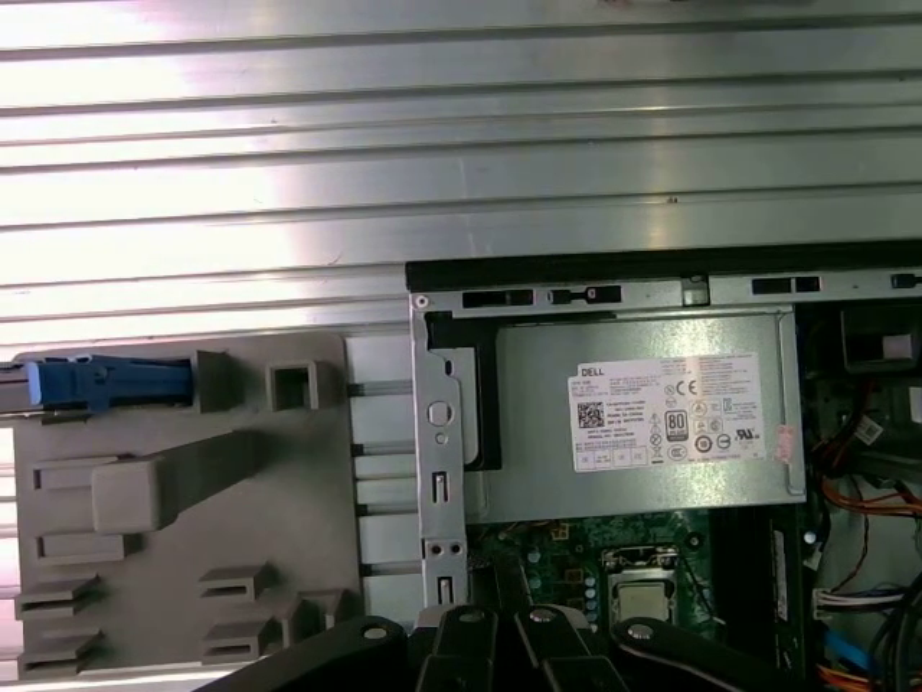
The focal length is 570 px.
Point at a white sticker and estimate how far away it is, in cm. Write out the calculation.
Position in the image: (664, 411)
Edges: (570, 419), (761, 404)
Size in the image = √((761 − 570)² + (419 − 404)²) = 192 px
True size ≈ 7.7 cm
Depth = focal length × true size ÷ size in the image = 570 × 7.7 ÷ 192 = 22.9 cm
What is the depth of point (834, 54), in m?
0.396
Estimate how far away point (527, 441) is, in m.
0.222
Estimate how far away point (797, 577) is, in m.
0.331
